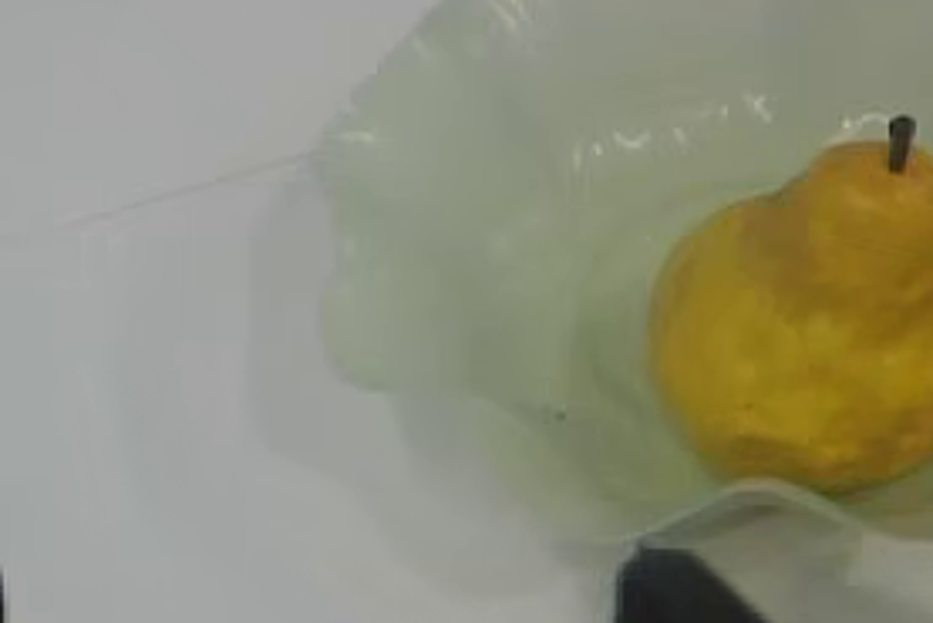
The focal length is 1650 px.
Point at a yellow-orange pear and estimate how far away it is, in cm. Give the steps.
Location: (833, 335)
Opposite edges: (752, 199), (910, 473)
Apparent size = √((910 − 752)² + (473 − 199)²) = 316 px
Real size ≈ 6.8 cm
Depth = focal length × real size / apparent size = 1650 × 6.8 / 316 = 35.5 cm
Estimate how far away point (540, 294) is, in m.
0.451
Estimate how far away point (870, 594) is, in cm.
37.1
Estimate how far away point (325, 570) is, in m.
0.410
